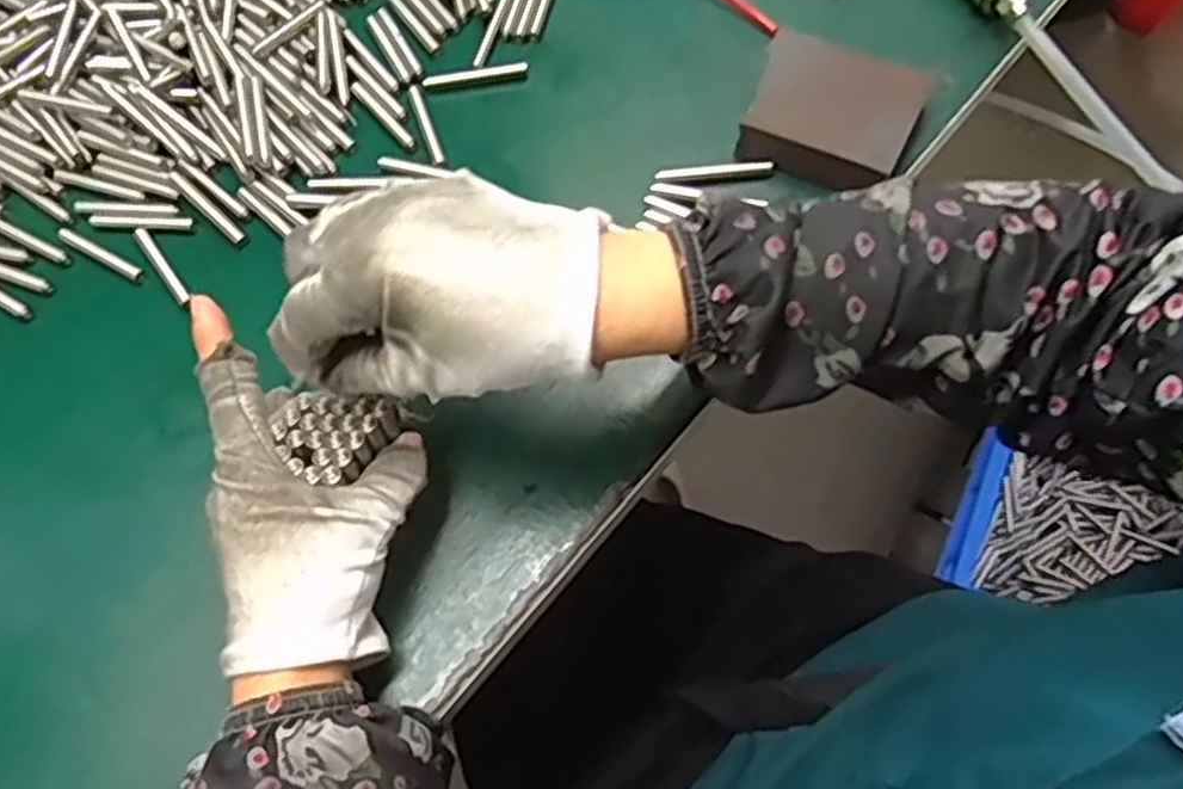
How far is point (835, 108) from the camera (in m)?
0.409
